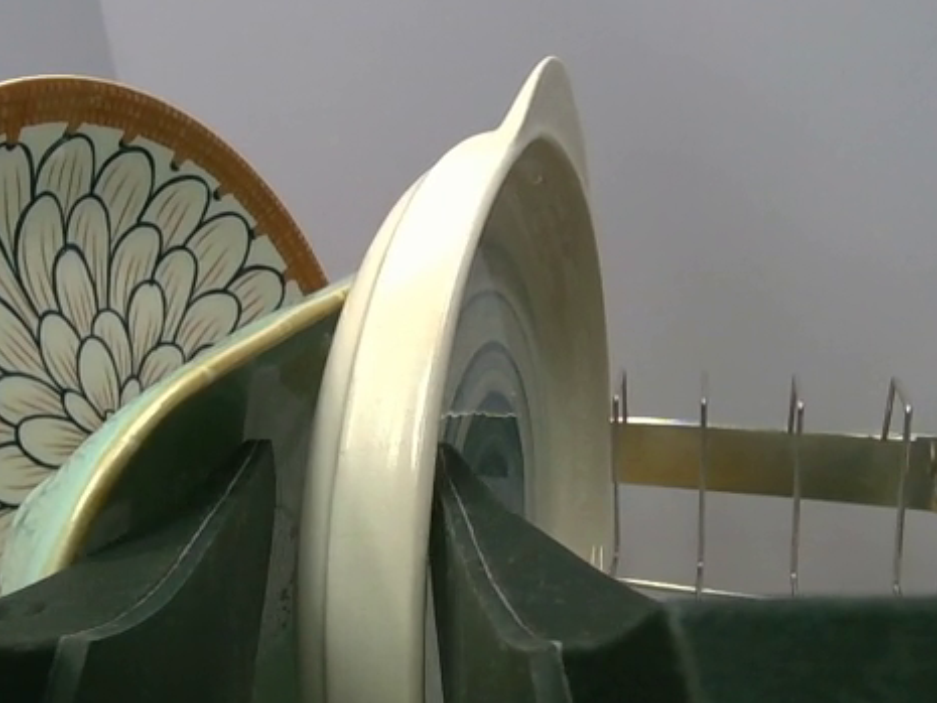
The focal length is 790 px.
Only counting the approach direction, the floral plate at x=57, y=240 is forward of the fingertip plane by 3.7 in.
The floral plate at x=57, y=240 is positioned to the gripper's left.
